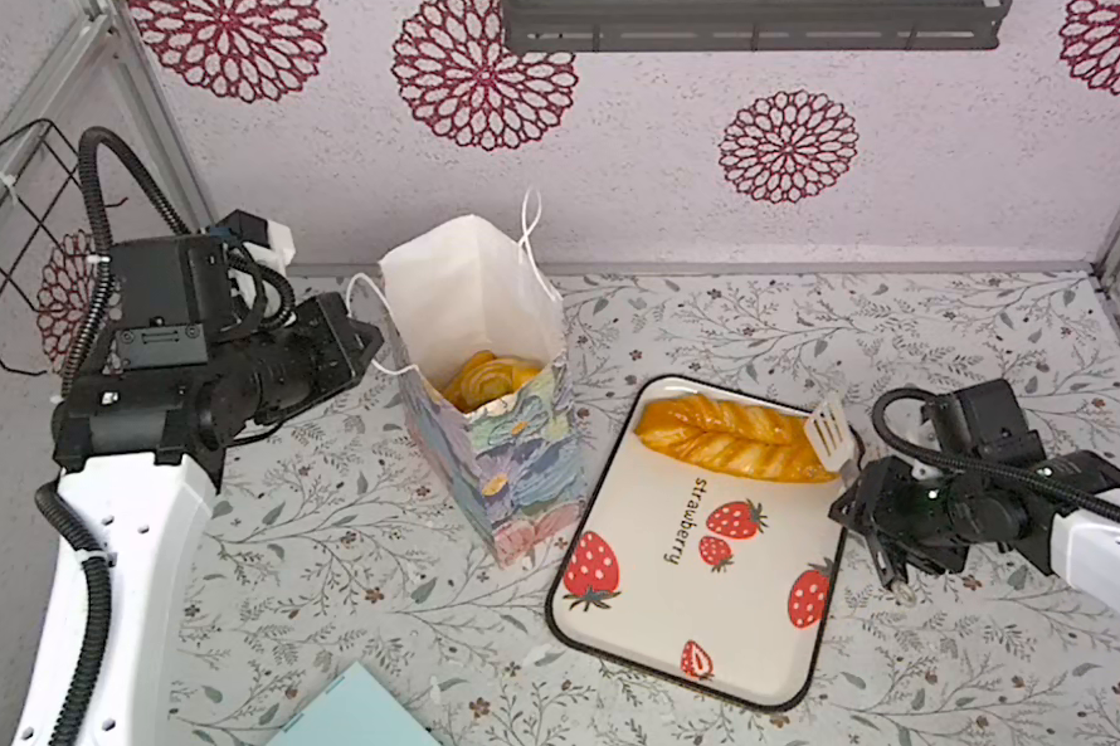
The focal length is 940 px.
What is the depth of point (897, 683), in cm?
89.4
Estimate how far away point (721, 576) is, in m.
0.965
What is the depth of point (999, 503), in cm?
63.2
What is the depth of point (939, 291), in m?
1.229
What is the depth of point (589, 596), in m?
0.945
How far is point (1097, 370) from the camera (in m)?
1.139
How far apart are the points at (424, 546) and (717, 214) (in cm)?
56.7
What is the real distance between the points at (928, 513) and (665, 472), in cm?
34.3
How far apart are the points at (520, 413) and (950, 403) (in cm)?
35.1
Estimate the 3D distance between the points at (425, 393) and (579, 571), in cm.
28.0
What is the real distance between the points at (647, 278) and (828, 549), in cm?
44.4
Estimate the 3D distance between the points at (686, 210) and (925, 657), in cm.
61.8
